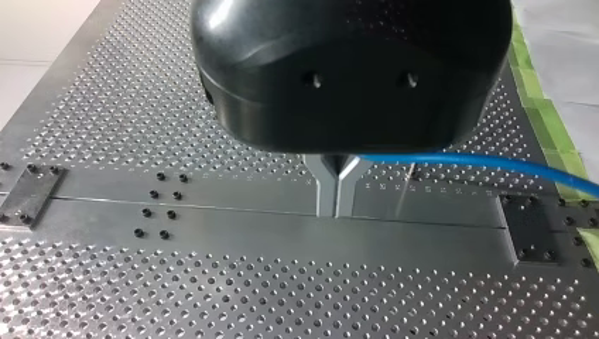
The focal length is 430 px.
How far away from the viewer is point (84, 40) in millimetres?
780

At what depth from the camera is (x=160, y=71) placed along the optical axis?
0.726 m

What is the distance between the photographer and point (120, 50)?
2.507 feet

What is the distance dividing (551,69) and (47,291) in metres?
0.838

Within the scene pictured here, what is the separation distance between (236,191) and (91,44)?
17.49 inches

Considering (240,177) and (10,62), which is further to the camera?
(10,62)

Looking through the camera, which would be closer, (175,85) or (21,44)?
(175,85)

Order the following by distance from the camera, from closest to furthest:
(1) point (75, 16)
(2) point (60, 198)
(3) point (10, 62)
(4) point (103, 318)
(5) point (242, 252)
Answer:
(4) point (103, 318) < (5) point (242, 252) < (2) point (60, 198) < (1) point (75, 16) < (3) point (10, 62)

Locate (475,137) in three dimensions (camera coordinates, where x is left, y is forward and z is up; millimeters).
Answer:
(-255, 642, 67)

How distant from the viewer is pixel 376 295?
470 mm

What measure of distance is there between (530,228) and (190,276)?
41.2cm

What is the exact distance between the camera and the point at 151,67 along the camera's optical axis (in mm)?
733

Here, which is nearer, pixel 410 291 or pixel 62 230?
pixel 410 291

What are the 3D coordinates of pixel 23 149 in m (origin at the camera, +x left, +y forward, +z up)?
(0.392, 0.601, 0.047)

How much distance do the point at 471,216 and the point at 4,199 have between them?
0.584 metres

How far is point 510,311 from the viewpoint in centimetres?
46.3

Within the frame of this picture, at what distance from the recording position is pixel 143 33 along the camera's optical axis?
2.626 ft

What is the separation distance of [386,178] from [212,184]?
23.4 centimetres

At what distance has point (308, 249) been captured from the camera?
1.663 feet

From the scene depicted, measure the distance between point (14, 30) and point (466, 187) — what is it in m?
1.906

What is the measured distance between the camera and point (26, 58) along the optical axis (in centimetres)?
182.7

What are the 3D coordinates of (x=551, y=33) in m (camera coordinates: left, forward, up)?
(-0.488, 0.849, 0.296)

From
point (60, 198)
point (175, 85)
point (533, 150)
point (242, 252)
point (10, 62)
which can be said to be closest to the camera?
point (242, 252)
